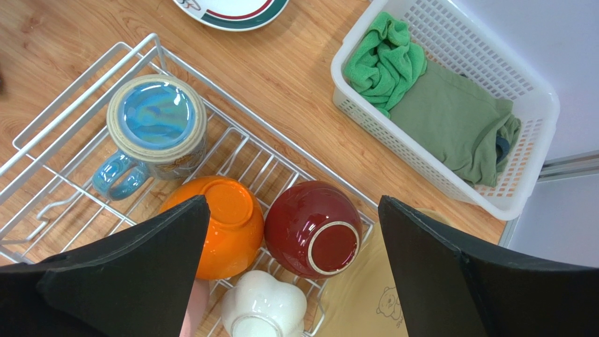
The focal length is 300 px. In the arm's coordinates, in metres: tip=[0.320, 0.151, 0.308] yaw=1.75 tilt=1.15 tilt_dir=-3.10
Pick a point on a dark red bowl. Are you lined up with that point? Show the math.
Dark red bowl: at (312, 223)
Where the gripper would land if lowered straight down: (248, 222)
Error right in the image: about 0.066 m
Error up in the image: about -0.001 m
Image right, in the arm's axes = (cos(yaw), sin(yaw)) = (cos(1.75), sin(1.75)) = (-0.178, 0.984)
Image up, in the arm's axes = (-sin(yaw), cos(yaw)) = (-0.984, -0.178)
Move = error right * image right + error up * image up = 0.066 * (-0.178, 0.984) + (-0.001) * (-0.984, -0.178) = (-0.011, 0.065) m
Goal = tip + move = (0.320, 0.151) + (-0.011, 0.065) = (0.309, 0.216) m
Length of the move = sqrt((-0.011)^2 + 0.065^2) = 0.066 m
Lined up (within 0.02 m)? 0.066 >= 0.02, so no
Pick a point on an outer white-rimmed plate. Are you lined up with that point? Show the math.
Outer white-rimmed plate: at (236, 15)
Where the gripper would land if lowered straight down: (248, 222)
Error right in the image: about -0.017 m
Error up in the image: about 0.315 m
Image right, in the arm's axes = (cos(yaw), sin(yaw)) = (cos(1.75), sin(1.75)) = (-0.178, 0.984)
Image up, in the arm's axes = (-sin(yaw), cos(yaw)) = (-0.984, -0.178)
Move = error right * image right + error up * image up = -0.017 * (-0.178, 0.984) + 0.315 * (-0.984, -0.178) = (-0.307, -0.073) m
Goal = tip + move = (0.320, 0.151) + (-0.307, -0.073) = (0.013, 0.078) m
Length of the move = sqrt((-0.307)^2 + (-0.073)^2) = 0.316 m
Lined up (within 0.02 m)? 0.316 >= 0.02, so no
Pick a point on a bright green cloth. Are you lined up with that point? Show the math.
Bright green cloth: at (385, 66)
Where the gripper would land if lowered straight down: (248, 222)
Error right in the image: about 0.206 m
Error up in the image: about 0.239 m
Image right, in the arm's axes = (cos(yaw), sin(yaw)) = (cos(1.75), sin(1.75)) = (-0.178, 0.984)
Image up, in the arm's axes = (-sin(yaw), cos(yaw)) = (-0.984, -0.178)
Move = error right * image right + error up * image up = 0.206 * (-0.178, 0.984) + 0.239 * (-0.984, -0.178) = (-0.272, 0.160) m
Goal = tip + move = (0.320, 0.151) + (-0.272, 0.160) = (0.048, 0.311) m
Length of the move = sqrt((-0.272)^2 + 0.160^2) = 0.316 m
Lined up (within 0.02 m)? 0.316 >= 0.02, so no
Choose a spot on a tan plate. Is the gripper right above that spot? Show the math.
Tan plate: at (361, 301)
Where the gripper would land if lowered straight down: (248, 222)
Error right in the image: about 0.134 m
Error up in the image: about -0.084 m
Image right, in the arm's axes = (cos(yaw), sin(yaw)) = (cos(1.75), sin(1.75)) = (-0.178, 0.984)
Image up, in the arm's axes = (-sin(yaw), cos(yaw)) = (-0.984, -0.178)
Move = error right * image right + error up * image up = 0.134 * (-0.178, 0.984) + (-0.084) * (-0.984, -0.178) = (0.059, 0.147) m
Goal = tip + move = (0.320, 0.151) + (0.059, 0.147) = (0.379, 0.298) m
Length of the move = sqrt(0.059^2 + 0.147^2) = 0.158 m
Lined up (within 0.02 m)? 0.158 >= 0.02, so no
